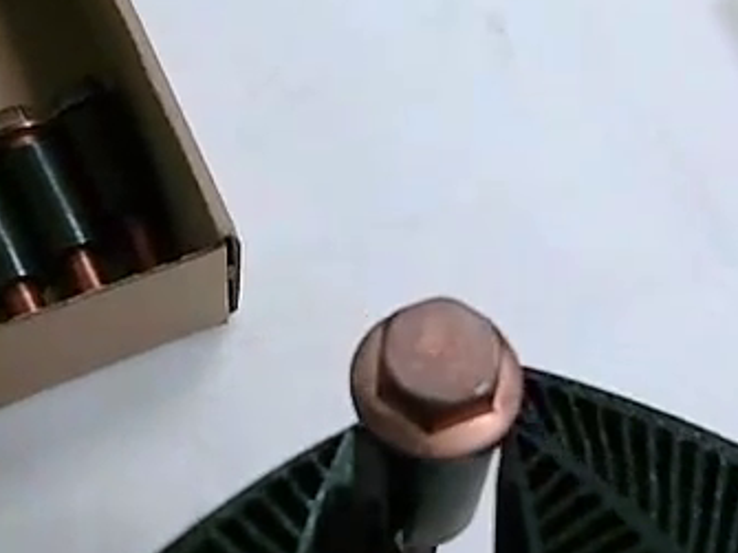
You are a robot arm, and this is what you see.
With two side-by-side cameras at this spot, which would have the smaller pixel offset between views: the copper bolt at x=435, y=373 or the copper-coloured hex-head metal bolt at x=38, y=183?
The copper-coloured hex-head metal bolt.

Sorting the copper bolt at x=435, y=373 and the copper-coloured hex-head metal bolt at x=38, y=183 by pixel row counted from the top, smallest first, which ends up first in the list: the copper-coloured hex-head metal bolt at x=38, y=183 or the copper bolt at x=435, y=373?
The copper-coloured hex-head metal bolt.

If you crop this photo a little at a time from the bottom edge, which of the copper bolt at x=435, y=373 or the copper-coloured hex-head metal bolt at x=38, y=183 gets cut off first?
The copper bolt.

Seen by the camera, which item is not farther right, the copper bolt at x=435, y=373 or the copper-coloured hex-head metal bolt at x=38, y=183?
The copper-coloured hex-head metal bolt.

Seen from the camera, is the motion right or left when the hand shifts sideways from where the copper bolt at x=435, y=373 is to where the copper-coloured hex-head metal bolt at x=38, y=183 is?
Left.

